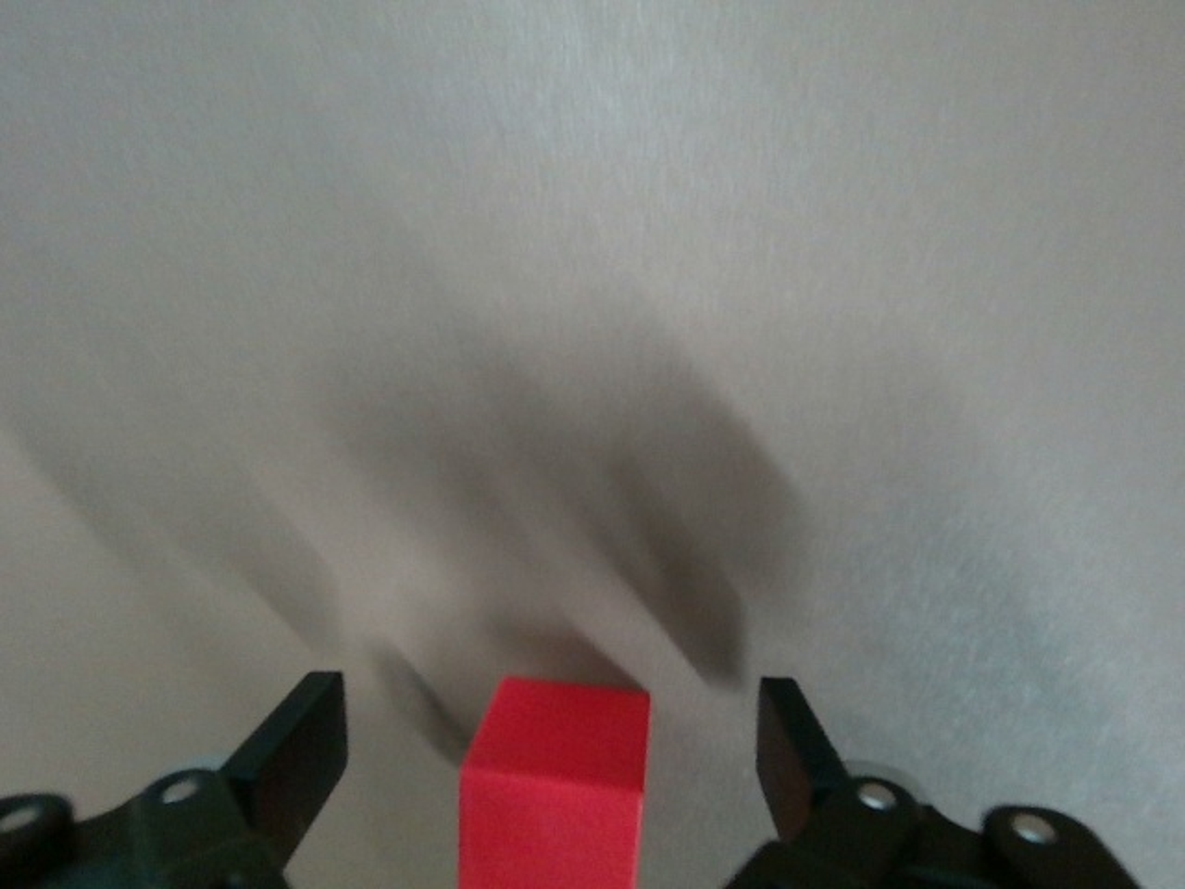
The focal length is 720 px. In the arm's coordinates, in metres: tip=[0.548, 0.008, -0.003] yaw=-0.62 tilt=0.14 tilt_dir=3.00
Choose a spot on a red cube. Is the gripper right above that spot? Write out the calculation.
Red cube: pixel (556, 778)
Where the gripper would land: (553, 723)
Offset right in the picture ≈ 0.009 m
Offset up in the picture ≈ 0.015 m (as if seen from straight overhead; perspective puts the point's pixel below the landing spot)
Picture right, in the arm's axes = (cos(yaw), sin(yaw)) = (cos(-0.62), sin(-0.62)) = (0.814, -0.581)
Picture up, in the arm's axes = (-sin(yaw), cos(yaw)) = (0.581, 0.814)
Move = offset right · picture right + offset up · picture up = 0.009 · (0.814, -0.581) + 0.015 · (0.581, 0.814) = (0.016, 0.007) m
Goal = tip + move = (0.548, 0.008) + (0.016, 0.007) = (0.564, 0.015) m
Distance to move = √(0.016² + 0.007²) = 0.017 m
Lined up (within 0.02 m)? 0.017 < 0.02, so yes
